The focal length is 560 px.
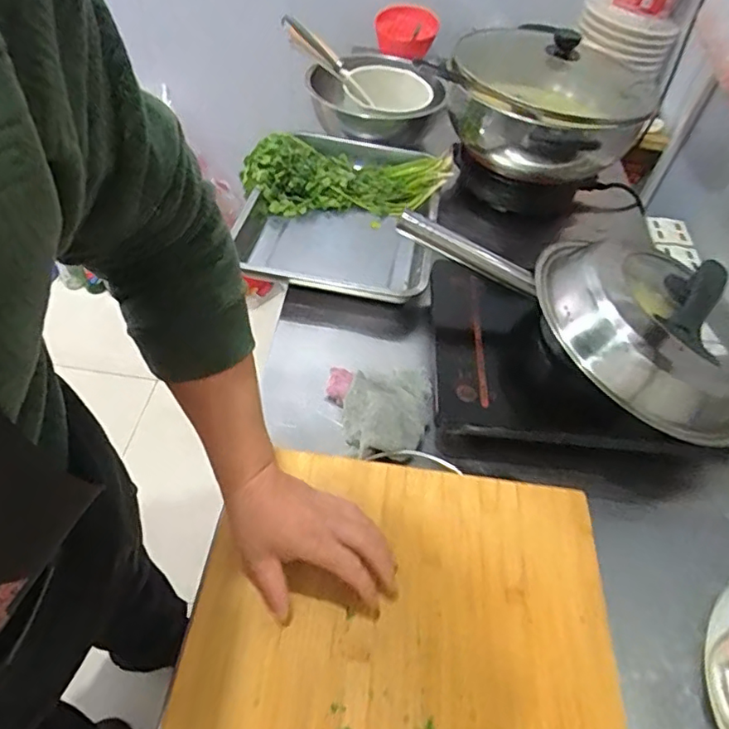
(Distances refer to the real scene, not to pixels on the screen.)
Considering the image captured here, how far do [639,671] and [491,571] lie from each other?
152 millimetres

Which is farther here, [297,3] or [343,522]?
[297,3]

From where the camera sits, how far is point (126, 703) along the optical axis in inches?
43.24

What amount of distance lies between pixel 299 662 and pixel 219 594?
91 millimetres

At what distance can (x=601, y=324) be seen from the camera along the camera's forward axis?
0.621 metres

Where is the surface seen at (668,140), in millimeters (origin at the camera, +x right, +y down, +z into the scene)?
(648, -478, 1184)

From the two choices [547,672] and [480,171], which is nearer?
[547,672]

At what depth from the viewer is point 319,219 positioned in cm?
93.8

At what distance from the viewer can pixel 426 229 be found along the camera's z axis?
2.130 feet

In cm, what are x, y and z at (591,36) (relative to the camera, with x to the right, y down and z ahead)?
(46.9, -67.6, 114.6)

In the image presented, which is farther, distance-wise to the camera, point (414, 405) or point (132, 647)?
point (132, 647)

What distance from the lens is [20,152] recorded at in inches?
7.76

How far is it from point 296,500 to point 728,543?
1.547 feet

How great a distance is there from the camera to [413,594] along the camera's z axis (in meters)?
0.507

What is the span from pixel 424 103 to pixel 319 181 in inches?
10.87

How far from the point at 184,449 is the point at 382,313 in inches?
26.84

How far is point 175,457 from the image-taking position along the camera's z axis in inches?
49.21

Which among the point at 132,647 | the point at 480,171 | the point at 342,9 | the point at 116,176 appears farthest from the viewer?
the point at 342,9

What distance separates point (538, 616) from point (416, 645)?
0.117 metres

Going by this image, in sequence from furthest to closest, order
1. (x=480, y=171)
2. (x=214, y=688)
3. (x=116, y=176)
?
(x=480, y=171)
(x=214, y=688)
(x=116, y=176)

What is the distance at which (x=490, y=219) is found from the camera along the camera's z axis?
0.959m

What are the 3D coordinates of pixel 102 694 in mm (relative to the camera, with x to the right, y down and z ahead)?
(-513, 646, 1086)

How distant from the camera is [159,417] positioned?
1258mm
